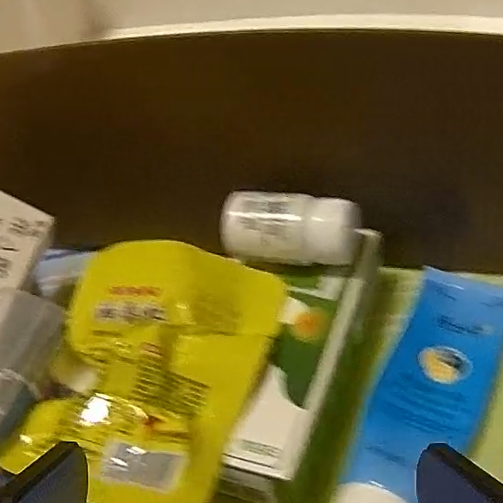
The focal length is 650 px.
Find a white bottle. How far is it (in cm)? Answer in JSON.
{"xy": [288, 227], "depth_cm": 23.7}
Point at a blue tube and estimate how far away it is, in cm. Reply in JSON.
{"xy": [436, 392], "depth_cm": 22.9}
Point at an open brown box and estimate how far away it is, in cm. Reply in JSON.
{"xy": [218, 140], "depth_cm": 25.1}
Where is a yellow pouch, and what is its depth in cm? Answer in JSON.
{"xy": [159, 366], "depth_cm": 21.8}
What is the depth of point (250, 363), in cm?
22.3
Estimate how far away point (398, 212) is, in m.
0.257
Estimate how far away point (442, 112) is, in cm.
21.5
